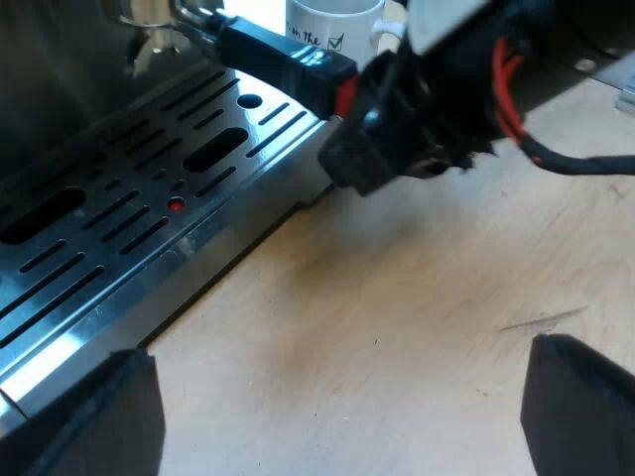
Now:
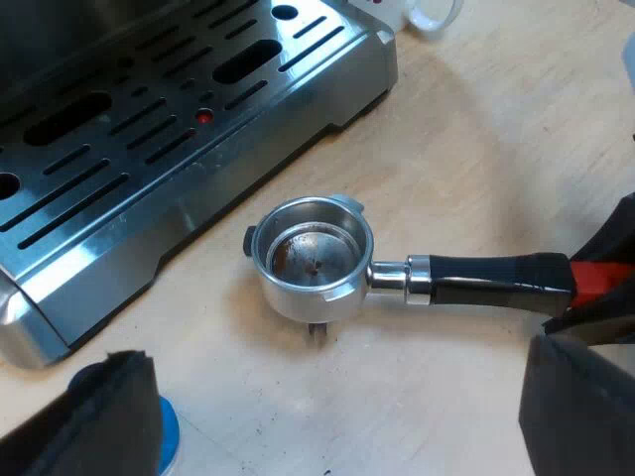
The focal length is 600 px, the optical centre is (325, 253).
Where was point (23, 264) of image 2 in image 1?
[1, 363]
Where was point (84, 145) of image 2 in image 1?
[60, 240]
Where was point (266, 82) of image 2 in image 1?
[234, 168]
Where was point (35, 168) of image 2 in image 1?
[11, 266]
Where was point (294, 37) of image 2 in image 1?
[259, 124]
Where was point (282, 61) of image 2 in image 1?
[249, 148]
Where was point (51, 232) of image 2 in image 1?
[27, 330]
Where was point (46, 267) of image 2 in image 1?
[24, 364]
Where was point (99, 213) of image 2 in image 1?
[76, 307]
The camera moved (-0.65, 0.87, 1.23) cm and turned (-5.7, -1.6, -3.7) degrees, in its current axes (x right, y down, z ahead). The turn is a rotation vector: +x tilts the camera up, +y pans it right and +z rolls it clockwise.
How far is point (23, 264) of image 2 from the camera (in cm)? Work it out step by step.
Match in image 1: (1, 363)
Lens distortion: small
Without the rotation = (1, 363) rotated by (5.7, 1.6, 3.7) degrees = (21, 281)
Parallax in y = 281 − 264 = 17 px
Pixels from centre = 281 − 253 = 28 px
Depth = (focal length × move down − pixels from centre × move ahead) ÷ parallax = (600 × 0.87 − 28 × 1.23) ÷ 17 = (522 − 34.44) ÷ 17 = 487.56 ÷ 17 = 28.7 cm
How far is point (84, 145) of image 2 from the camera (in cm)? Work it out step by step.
Match in image 1: (60, 240)
Lens distortion: small
Without the rotation = (60, 240) rotated by (5.7, 1.6, 3.7) degrees = (81, 164)
Parallax in y = 164 − 145 = 19 px
Pixels from centre = 164 − 253 = -89 px
Depth = (focal length × move down − pixels from centre × move ahead) ÷ parallax = (600 × 0.87 − (-89) × 1.23) ÷ 19 = (522 − (-109.47)) ÷ 19 = 631.47 ÷ 19 = 33.2 cm
